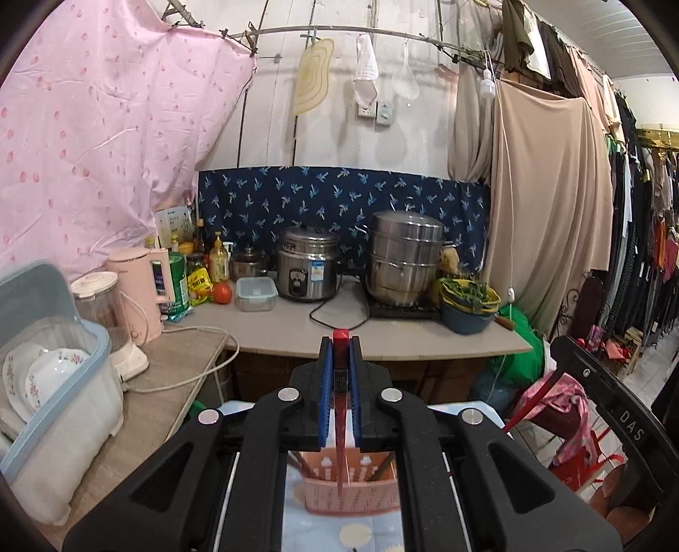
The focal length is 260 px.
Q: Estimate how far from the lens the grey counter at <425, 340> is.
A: Looks like 80.6 centimetres.
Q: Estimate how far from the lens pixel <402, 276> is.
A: Looks like 88.0 centimetres.
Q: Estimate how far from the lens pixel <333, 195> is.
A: Looks like 113.6 centimetres.
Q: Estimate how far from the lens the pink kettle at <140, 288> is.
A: Looks like 53.2 centimetres.
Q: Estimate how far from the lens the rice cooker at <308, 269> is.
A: Looks like 94.0 centimetres.
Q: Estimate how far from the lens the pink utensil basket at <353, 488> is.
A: Looks like 25.0 centimetres.
